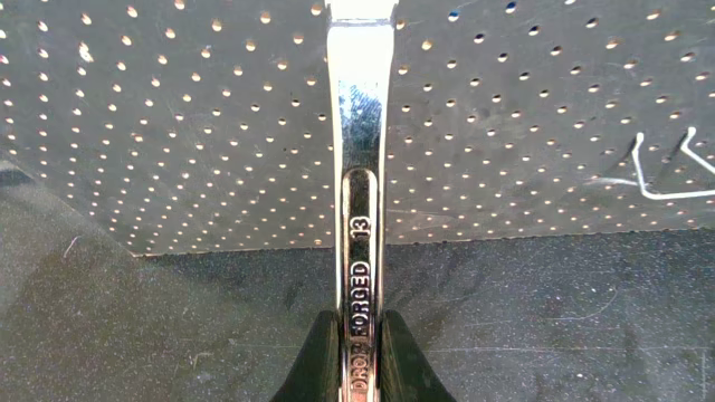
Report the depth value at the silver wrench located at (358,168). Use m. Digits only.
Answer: 0.074
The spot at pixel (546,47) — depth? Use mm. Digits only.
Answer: 182
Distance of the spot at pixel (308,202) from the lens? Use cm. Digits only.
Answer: 29.7
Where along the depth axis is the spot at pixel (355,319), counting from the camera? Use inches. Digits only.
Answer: 3.3
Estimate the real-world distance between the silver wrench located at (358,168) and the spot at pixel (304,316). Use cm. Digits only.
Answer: 27.3
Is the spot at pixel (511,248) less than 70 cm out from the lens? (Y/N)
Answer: Y
